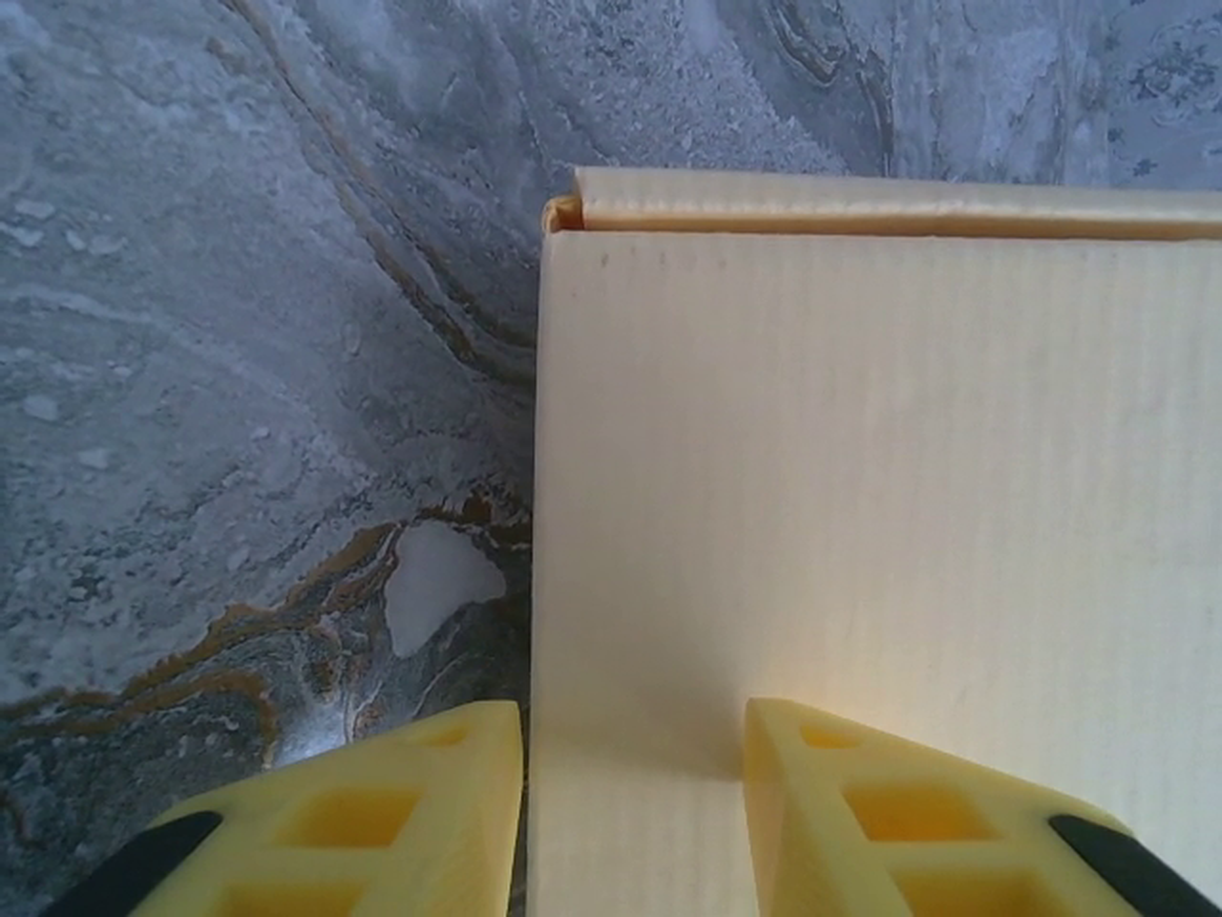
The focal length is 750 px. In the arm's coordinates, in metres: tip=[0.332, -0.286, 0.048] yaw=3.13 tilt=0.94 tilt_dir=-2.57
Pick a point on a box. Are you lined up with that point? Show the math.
Box: pixel (881, 444)
Where the gripper would land if lowered vertically: (628, 741)
Error right in the picture ~ 0.022 m
Error up in the picture ~ 0.037 m
Picture right, in the arm's axes = (cos(yaw), sin(yaw)) = (cos(3.13), sin(3.13)) = (-1.000, 0.012)
Picture up, in the arm's axes = (-sin(yaw), cos(yaw)) = (-0.012, -1.000)
Move = error right * picture right + error up * picture up = 0.022 * (-1.000, 0.012) + 0.037 * (-0.012, -1.000) = (-0.022, -0.037) m
Target = tip + move = (0.332, -0.286) + (-0.022, -0.037) = (0.310, -0.323) m
Length of the move = sqrt((-0.022)**2 + (-0.037)**2) = 0.043 m
Lined up (within 0.02 m)? 0.043 >= 0.02, so no
